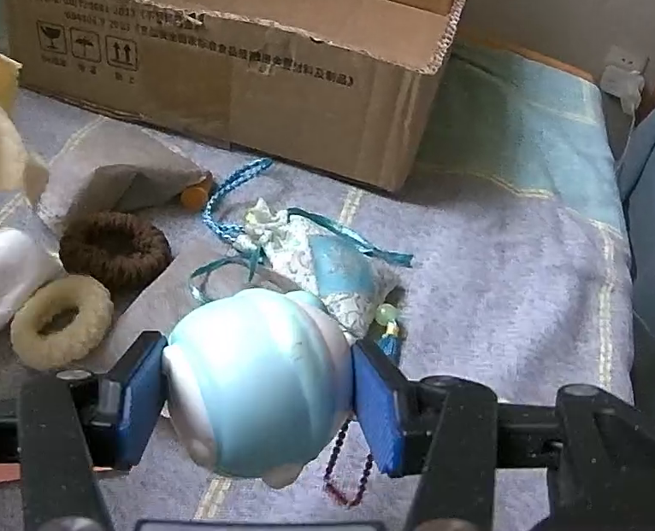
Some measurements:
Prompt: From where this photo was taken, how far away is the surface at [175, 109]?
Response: 340 mm

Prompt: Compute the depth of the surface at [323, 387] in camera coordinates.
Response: 127 mm

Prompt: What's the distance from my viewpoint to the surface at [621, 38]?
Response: 1133 mm

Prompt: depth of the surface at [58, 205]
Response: 274 mm

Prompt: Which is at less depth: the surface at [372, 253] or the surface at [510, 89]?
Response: the surface at [372, 253]

